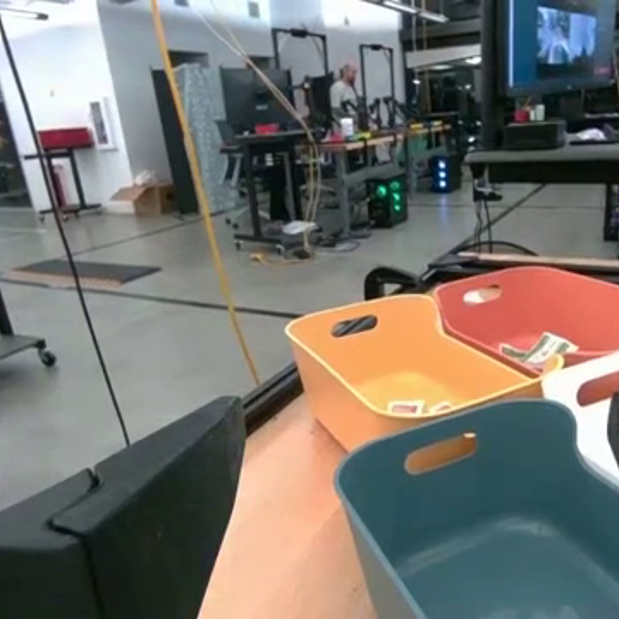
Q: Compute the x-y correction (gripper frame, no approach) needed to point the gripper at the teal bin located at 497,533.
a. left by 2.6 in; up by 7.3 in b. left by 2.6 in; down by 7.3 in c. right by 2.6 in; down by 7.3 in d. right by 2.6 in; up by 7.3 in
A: c.
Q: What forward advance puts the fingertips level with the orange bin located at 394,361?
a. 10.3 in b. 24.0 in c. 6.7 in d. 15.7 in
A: d.
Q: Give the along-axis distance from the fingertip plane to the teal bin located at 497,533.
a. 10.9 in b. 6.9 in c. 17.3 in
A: b.
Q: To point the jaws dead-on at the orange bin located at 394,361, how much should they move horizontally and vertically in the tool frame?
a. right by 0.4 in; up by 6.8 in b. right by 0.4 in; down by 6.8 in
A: b.
